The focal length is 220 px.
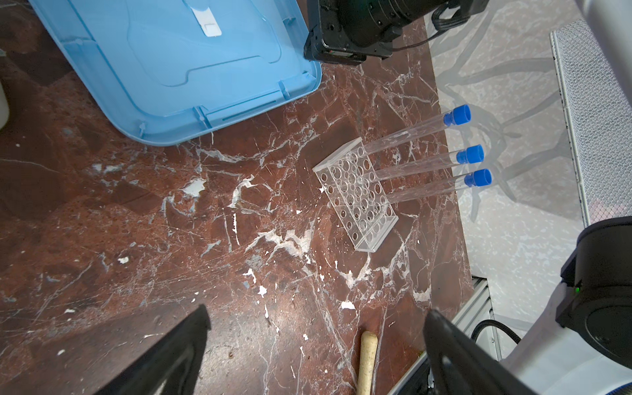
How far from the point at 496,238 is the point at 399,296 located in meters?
0.369

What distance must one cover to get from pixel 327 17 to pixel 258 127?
12.5 cm

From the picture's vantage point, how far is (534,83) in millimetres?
465

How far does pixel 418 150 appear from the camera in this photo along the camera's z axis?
18.21 inches

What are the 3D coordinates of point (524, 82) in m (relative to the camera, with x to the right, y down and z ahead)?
(0.451, -0.230, 0.475)

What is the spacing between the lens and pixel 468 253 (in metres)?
0.618

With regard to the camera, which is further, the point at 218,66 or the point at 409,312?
the point at 409,312

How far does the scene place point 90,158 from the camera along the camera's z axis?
0.177m

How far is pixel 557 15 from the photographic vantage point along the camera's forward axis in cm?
42.6

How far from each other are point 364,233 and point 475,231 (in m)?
0.471

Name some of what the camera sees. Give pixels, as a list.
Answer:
- clear grid rack [355,201]

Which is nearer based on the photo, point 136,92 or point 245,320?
point 136,92

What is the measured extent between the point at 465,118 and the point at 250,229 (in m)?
0.237

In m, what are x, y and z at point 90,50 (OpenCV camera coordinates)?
(-0.183, -0.111, 0.180)

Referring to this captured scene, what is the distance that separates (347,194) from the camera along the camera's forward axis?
29.9 cm

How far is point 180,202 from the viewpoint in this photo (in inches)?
8.25

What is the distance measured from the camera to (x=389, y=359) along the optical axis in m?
0.350

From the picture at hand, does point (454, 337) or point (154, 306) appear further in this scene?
point (154, 306)
